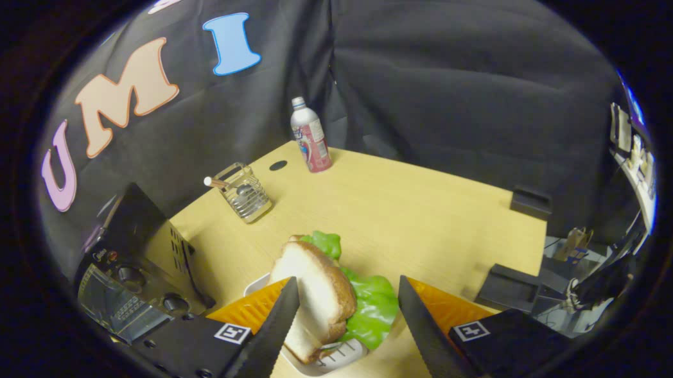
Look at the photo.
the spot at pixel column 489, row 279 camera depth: 168 millimeters
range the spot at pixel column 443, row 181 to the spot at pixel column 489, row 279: 242 millimeters
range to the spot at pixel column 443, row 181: 366 millimeters
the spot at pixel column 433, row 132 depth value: 710 millimeters
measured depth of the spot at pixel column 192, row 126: 487 millimeters
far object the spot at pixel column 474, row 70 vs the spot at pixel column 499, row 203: the spot at pixel column 474, row 70
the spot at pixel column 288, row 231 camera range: 323 millimeters
